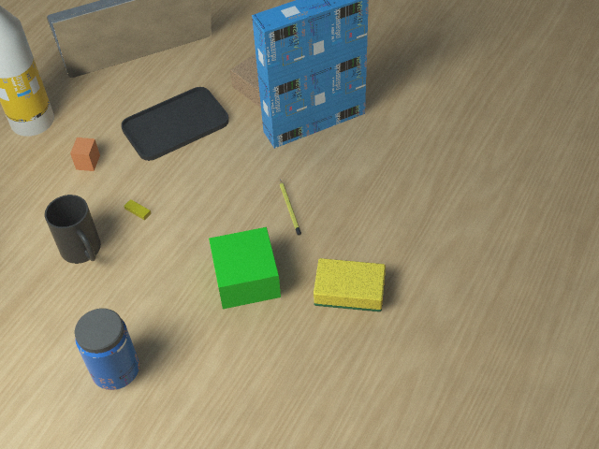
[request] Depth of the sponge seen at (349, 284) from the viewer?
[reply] 4.8 ft.
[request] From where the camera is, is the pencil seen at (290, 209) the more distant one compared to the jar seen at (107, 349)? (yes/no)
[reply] Yes.
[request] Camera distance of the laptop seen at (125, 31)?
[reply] 5.8 ft.
